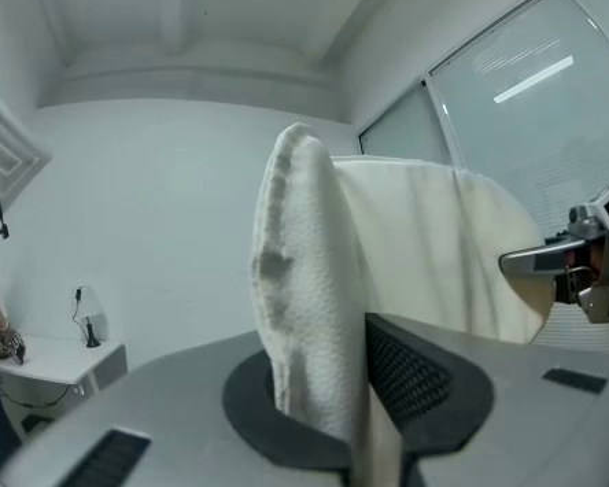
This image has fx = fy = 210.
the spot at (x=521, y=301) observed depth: 152 millimetres
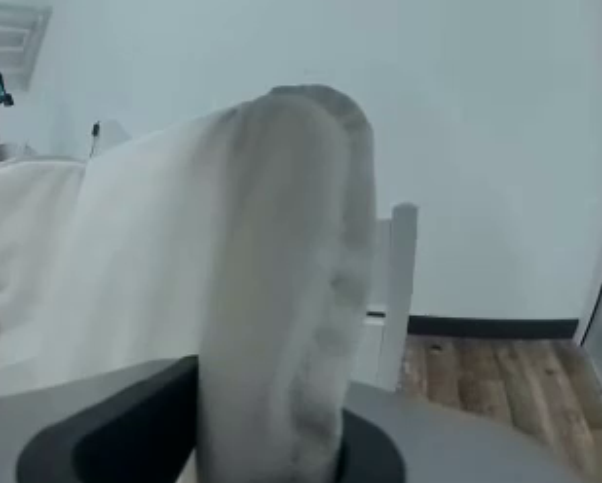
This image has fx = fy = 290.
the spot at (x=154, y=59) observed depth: 1206 millimetres
